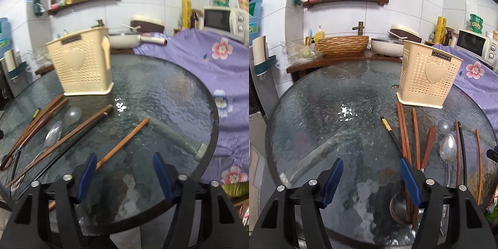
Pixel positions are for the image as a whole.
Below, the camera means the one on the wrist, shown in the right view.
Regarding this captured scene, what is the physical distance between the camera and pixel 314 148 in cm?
17.8

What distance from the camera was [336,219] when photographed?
10.4 cm

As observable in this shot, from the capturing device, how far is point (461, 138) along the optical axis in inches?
8.33

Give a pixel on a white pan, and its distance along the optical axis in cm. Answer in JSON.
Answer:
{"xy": [385, 45], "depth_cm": 65.8}

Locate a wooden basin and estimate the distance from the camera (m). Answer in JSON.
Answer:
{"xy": [343, 44], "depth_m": 0.601}

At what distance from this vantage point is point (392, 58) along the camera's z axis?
0.72 m

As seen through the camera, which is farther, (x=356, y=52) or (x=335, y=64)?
(x=356, y=52)

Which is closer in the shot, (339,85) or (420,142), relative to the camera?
(420,142)

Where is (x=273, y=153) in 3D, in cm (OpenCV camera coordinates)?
(-18.8, 5.2, 15.6)

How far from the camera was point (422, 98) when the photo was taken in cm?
27.8

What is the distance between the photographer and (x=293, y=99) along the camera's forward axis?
0.28m

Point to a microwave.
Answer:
(474, 43)

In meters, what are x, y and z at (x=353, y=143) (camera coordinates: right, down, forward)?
(-0.033, 0.031, 0.195)

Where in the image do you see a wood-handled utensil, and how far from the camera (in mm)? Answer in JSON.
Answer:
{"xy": [429, 144], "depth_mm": 179}

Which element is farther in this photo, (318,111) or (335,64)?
(335,64)

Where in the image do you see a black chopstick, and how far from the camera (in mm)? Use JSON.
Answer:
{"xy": [391, 132], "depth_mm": 213}

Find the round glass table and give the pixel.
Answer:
(334,122)

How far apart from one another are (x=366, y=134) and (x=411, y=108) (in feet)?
0.47

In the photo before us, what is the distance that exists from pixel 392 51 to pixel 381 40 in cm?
10.9

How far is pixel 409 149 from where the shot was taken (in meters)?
0.18

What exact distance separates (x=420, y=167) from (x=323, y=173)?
132mm

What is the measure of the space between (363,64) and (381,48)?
0.28 m

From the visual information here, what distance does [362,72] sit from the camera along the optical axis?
44.8 cm
